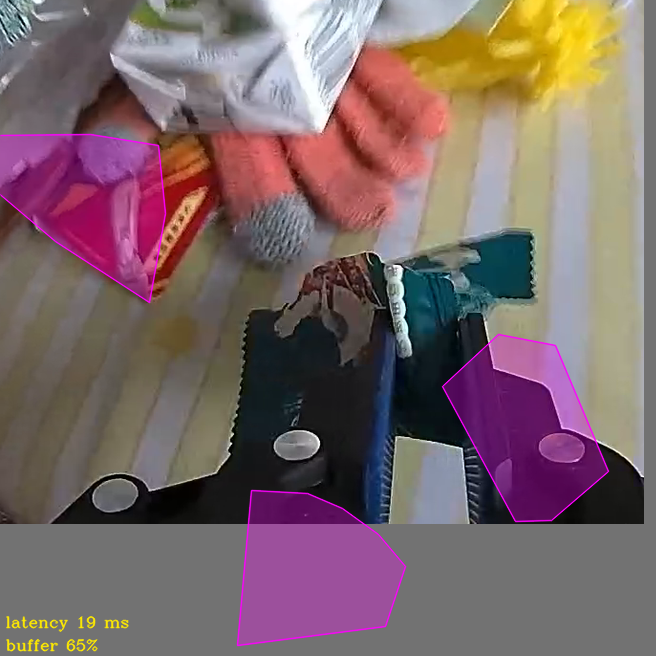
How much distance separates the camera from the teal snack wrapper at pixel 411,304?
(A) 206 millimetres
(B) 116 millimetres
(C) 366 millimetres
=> (B)
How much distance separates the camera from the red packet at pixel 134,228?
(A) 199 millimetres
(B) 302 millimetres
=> (A)
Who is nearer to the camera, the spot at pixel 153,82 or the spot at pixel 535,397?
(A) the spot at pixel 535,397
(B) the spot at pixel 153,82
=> (A)
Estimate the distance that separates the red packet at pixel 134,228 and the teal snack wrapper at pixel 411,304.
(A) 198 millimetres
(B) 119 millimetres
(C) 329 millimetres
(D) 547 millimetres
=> (B)
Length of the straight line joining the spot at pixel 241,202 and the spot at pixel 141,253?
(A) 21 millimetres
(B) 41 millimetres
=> (B)
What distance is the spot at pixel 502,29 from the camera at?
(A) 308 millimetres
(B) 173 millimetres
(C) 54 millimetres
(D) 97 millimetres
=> (B)
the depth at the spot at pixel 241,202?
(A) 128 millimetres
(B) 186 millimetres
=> (B)
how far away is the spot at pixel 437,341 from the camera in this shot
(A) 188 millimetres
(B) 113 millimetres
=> (B)
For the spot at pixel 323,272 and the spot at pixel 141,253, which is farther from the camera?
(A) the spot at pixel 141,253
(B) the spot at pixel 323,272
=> (A)
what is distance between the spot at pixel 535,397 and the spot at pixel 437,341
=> 27 millimetres
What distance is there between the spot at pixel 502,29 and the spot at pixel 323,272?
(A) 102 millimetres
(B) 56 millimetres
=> (A)
